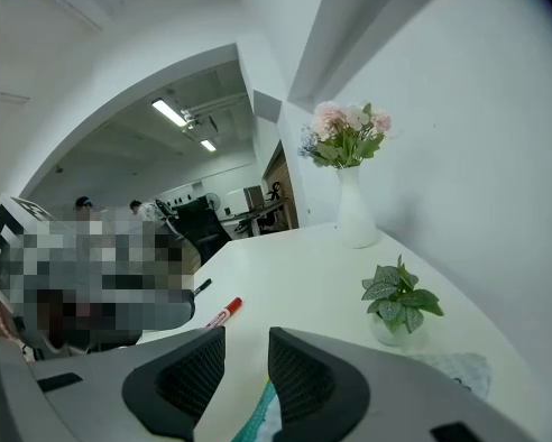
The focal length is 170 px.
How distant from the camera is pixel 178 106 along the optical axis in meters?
2.747

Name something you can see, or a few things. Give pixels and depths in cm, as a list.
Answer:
- red pen (224, 313): 25.4 cm

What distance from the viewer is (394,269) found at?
0.179 m

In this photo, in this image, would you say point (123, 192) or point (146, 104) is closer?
point (146, 104)

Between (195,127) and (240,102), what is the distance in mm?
1264

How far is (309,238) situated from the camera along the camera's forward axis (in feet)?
1.956

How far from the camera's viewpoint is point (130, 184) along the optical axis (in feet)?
12.783

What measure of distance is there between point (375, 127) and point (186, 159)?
16.805 ft

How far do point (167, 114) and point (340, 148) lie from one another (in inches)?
146.99

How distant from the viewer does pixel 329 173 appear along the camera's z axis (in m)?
1.114

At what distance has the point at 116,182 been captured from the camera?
358.2 centimetres

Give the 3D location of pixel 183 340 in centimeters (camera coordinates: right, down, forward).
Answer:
(-4.6, 6.0, 6.5)

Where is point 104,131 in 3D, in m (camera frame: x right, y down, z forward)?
(-3.248, -1.940, 2.207)

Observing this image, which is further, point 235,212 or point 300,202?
point 235,212

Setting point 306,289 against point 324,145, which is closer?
point 306,289

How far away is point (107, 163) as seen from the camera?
9.554 feet

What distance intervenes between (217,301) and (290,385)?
29.1 cm

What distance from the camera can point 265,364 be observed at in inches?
6.47
